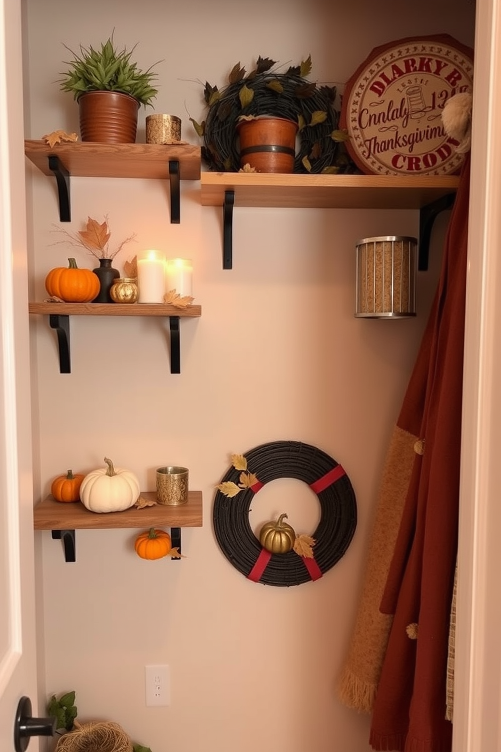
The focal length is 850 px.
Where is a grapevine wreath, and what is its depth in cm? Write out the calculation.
Location: (274, 104)
Endpoints: (206, 105), (346, 132)
Size in the image = sqrt((346 - 206)^2 + (132 - 105)^2) = 143 px
Physical size ≈ 39.7 cm
Depth = focal length * physical size / size in the image = 850 * 39.7 / 143 = 236.0 cm
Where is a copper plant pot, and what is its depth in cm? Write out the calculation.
Location: (108, 117)
Endpoints: (80, 110), (137, 124)
Size in the image = sqrt((137 - 80)^2 + (124 - 110)^2) = 59 px
Physical size ≈ 15.3 cm
Depth = focal length * physical size / size in the image = 850 * 15.3 / 59 = 220.4 cm
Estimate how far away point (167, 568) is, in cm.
247.3
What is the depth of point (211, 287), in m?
2.432
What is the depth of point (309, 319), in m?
2.460
